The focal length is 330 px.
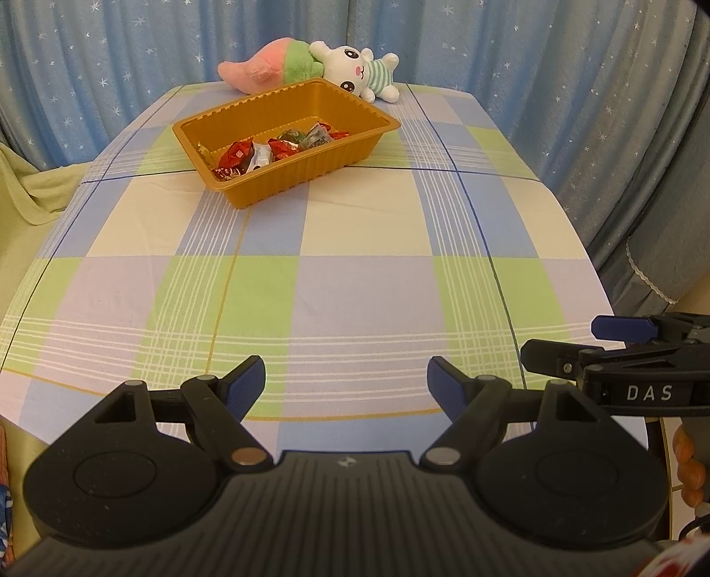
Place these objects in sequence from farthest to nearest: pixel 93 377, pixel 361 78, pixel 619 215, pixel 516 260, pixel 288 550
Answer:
1. pixel 619 215
2. pixel 361 78
3. pixel 516 260
4. pixel 93 377
5. pixel 288 550

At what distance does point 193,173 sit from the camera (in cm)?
44.4

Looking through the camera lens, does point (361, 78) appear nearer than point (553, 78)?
Yes

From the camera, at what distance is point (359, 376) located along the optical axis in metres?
0.276

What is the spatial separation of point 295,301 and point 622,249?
1.408 meters

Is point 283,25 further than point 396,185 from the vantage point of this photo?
Yes

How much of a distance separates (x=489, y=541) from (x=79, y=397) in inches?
14.00

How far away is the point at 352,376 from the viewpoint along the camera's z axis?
0.276 metres

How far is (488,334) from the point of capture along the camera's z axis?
0.998 ft

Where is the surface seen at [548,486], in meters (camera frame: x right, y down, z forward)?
(0.038, 0.038, 0.045)

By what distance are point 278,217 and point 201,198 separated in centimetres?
12.0

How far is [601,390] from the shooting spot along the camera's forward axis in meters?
0.105

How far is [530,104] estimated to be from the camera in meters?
0.807

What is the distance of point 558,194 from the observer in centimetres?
113.8

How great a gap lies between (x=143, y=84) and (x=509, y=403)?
111.0 cm

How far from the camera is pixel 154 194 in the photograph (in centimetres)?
41.4

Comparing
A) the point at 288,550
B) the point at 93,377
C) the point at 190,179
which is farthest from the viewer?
the point at 190,179

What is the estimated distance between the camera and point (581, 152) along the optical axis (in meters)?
0.957

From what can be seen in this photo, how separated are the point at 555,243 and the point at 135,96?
3.720ft

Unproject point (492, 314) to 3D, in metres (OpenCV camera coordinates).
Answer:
(0.150, 0.033, 0.319)

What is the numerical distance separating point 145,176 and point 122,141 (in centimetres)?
18.8

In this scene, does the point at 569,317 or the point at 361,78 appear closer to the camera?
the point at 569,317

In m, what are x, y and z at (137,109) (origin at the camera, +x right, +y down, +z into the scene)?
(-0.662, -0.542, 0.787)
